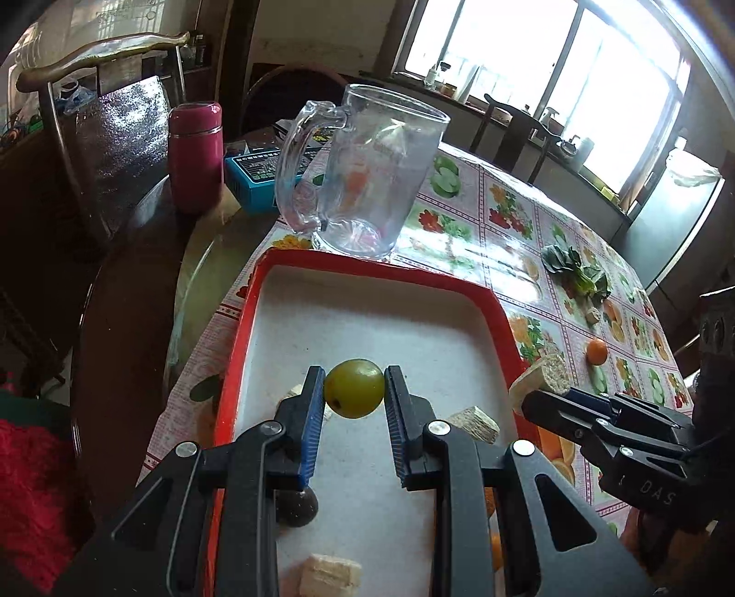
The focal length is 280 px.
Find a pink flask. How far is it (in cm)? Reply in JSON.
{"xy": [195, 156], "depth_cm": 24.6}
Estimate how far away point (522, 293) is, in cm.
30.2
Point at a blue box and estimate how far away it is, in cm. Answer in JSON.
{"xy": [251, 177], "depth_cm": 25.5}
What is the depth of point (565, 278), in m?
0.349
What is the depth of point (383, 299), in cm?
23.0
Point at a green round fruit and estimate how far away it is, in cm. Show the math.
Position in the image: (354, 388)
Opposite edges: (353, 358), (353, 419)
Apparent size = 419 - 358 = 61 px
True size ≈ 2.6 cm
Depth = focal length · true size / apparent size = 280 · 2.6 / 61 = 11.9 cm
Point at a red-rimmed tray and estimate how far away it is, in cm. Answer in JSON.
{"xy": [368, 271], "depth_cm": 22.5}
